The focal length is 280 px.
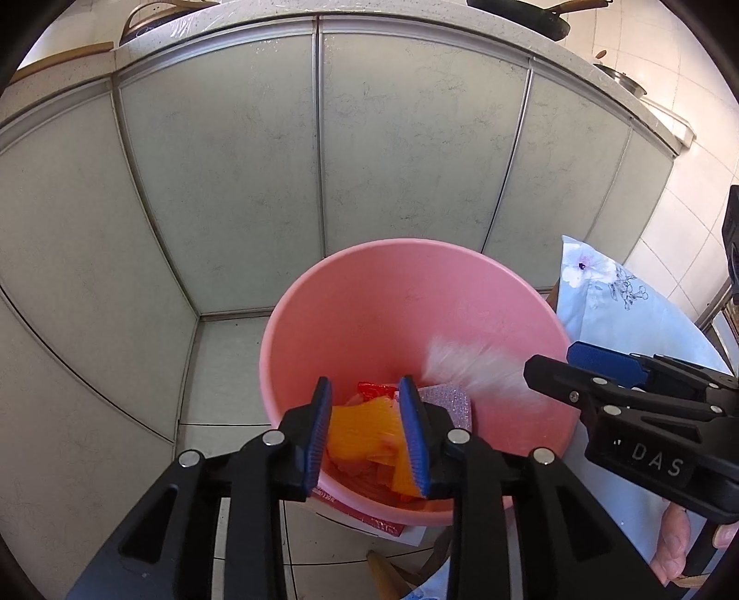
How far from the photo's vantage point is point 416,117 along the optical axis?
41.0cm

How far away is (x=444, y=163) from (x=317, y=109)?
260mm

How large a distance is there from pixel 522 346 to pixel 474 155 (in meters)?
0.44

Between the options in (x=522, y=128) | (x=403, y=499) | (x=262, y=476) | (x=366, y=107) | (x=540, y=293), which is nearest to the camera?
(x=262, y=476)

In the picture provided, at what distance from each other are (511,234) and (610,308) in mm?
487

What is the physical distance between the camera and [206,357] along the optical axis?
675 mm

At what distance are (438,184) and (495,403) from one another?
1.451ft

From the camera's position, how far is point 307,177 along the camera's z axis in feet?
1.56

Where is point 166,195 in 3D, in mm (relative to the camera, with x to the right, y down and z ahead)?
(-401, -235, 427)

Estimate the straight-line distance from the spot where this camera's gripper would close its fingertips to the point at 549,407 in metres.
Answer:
0.15

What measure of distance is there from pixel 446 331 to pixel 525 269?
0.62 meters

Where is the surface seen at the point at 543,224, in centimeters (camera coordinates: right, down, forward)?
(46.6, -23.9, 62.6)

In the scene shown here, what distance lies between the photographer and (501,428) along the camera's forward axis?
0.782 feet

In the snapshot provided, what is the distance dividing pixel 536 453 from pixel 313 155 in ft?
1.70

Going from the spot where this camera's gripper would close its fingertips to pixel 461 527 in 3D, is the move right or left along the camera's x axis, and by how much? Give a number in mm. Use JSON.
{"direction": "right", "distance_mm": 21}

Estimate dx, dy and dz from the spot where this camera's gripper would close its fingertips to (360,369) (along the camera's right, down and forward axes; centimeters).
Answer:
(-0.9, 3.2, 21.1)

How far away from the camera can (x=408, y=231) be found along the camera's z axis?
1.998 ft

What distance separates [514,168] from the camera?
1.644ft

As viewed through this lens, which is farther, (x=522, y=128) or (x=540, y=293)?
(x=540, y=293)

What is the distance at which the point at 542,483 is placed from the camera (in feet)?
0.18

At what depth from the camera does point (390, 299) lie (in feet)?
0.92

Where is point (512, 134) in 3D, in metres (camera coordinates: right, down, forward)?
(0.292, -0.364, 0.437)

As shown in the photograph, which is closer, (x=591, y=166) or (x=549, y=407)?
(x=549, y=407)

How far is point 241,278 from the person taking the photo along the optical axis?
24.95 inches

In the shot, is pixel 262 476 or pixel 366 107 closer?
pixel 262 476

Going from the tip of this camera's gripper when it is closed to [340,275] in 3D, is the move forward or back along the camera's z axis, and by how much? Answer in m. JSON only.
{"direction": "forward", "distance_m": 0.104}

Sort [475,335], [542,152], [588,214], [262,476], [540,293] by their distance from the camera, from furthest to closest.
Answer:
[540,293] → [588,214] → [542,152] → [475,335] → [262,476]
